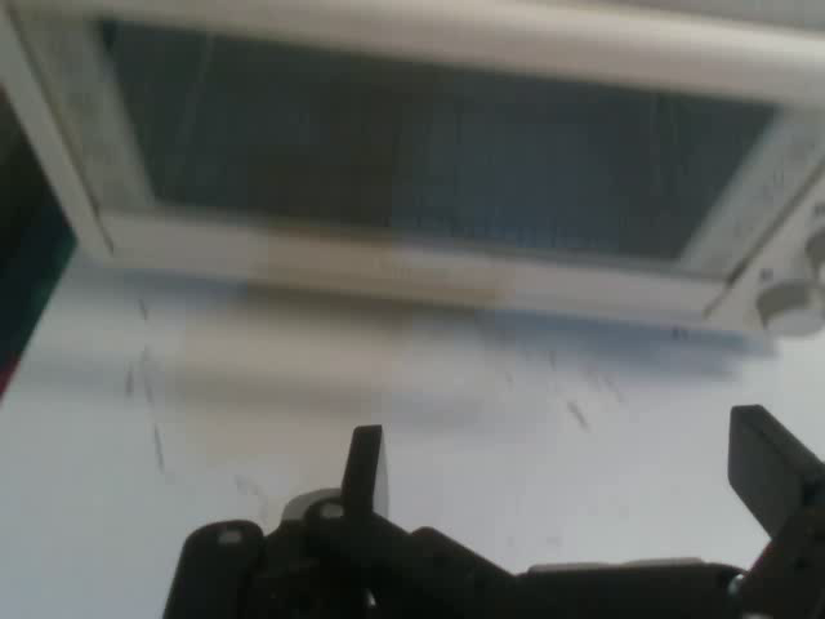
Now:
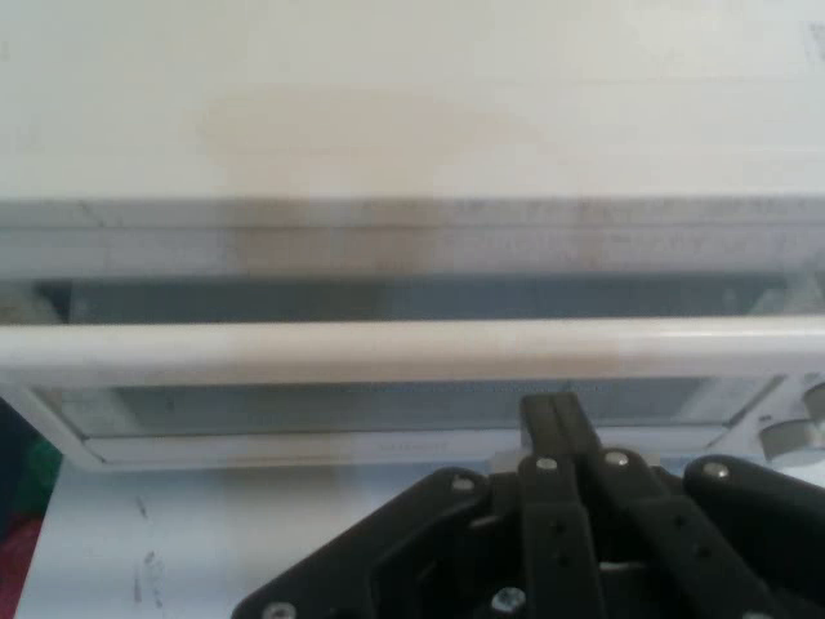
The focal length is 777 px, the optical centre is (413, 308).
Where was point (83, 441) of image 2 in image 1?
[95, 212]
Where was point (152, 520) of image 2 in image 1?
[152, 321]
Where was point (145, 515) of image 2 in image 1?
[145, 316]
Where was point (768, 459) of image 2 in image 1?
[765, 326]
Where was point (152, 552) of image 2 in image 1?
[146, 348]
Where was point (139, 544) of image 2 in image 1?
[137, 342]
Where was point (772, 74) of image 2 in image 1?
out of view
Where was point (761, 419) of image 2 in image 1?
[762, 276]
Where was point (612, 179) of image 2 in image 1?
out of view
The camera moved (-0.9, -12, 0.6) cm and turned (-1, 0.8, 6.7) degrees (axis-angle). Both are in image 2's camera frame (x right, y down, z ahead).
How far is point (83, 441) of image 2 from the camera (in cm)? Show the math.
In image 1: (95, 212)
Lens distortion: small
Without the rotation = (95, 212) rotated by (1, -0.8, -6.7) degrees = (72, 236)
Parallax in y = 236 - 441 = -205 px
Pixels from centre = 236 - 308 = -72 px
Depth = (focal length * move down - pixels from centre * move ahead) / parallax = (777 * (-12) - (-72) * 0.6) / (-205) = (-9324 - (-43.2)) / (-205) = -9280.8 / (-205) = 45.3 cm
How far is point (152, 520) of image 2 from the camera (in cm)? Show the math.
In image 1: (152, 321)
Lens distortion: small
Without the rotation = (152, 321) rotated by (1, -0.8, -6.7) degrees = (143, 339)
Parallax in y = 339 - 520 = -181 px
Pixels from centre = 339 - 308 = 31 px
Depth = (focal length * move down - pixels from centre * move ahead) / parallax = (777 * (-12) - 31 * 0.6) / (-181) = (-9324 - 18.6) / (-181) = -9342.6 / (-181) = 51.6 cm
